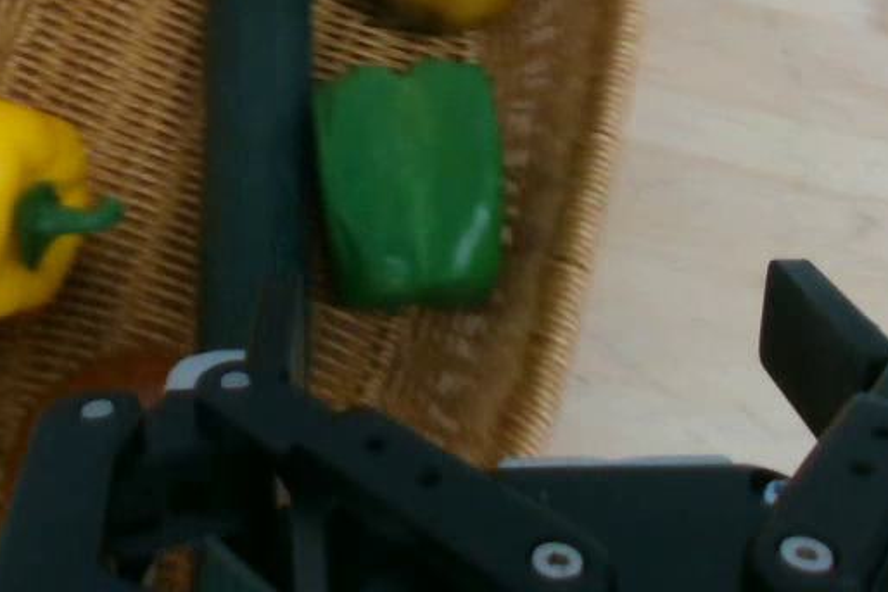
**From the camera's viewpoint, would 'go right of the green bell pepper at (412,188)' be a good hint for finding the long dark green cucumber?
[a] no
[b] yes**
a

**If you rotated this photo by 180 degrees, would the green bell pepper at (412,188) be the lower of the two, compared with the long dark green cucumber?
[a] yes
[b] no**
b

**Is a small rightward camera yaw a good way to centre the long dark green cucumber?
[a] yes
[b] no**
b

